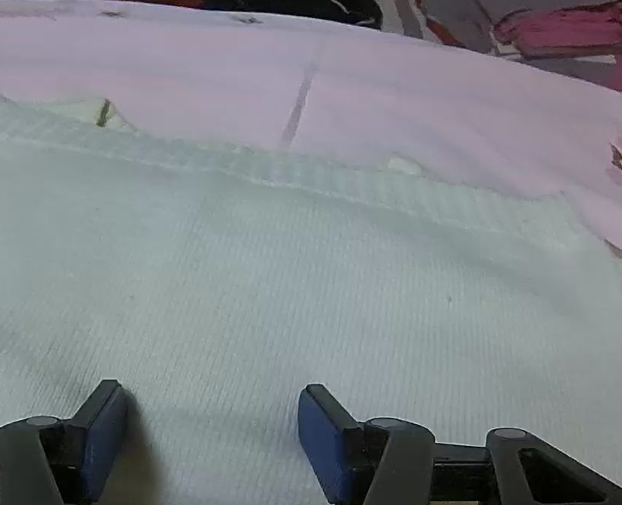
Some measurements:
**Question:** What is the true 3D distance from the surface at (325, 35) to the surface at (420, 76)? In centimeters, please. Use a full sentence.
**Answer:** The 3D distance between the surface at (325, 35) and the surface at (420, 76) comes to 7.5 centimeters.

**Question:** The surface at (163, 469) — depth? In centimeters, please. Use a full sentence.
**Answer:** The camera is separated from the surface at (163, 469) by 13.8 centimeters.

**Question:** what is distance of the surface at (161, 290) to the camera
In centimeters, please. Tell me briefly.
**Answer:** The depth of the surface at (161, 290) is 18.5 centimeters.

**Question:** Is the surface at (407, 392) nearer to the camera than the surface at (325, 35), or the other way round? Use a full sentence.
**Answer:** Checking the surface at (325, 35) against the surface at (407, 392), the one with less depth is the surface at (407, 392).

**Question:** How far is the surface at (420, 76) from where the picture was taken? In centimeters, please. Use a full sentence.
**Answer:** Looking through the camera, the surface at (420, 76) is about 35.7 centimeters away.

